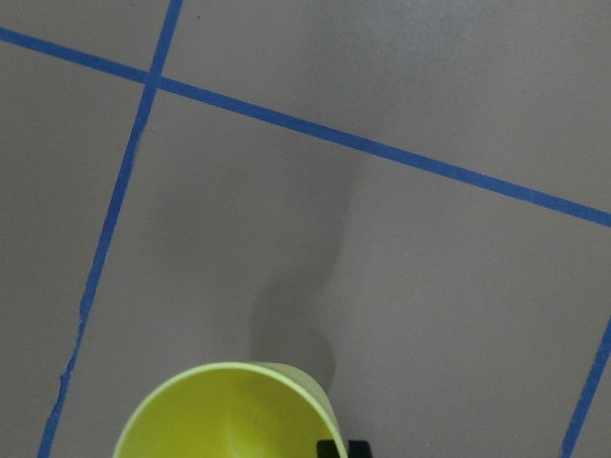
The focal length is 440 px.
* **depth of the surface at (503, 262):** 13.6 in
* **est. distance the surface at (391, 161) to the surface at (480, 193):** 2.9 in
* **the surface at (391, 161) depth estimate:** 13.5 in
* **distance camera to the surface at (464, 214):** 13.5 in
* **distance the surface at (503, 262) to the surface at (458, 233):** 1.7 in
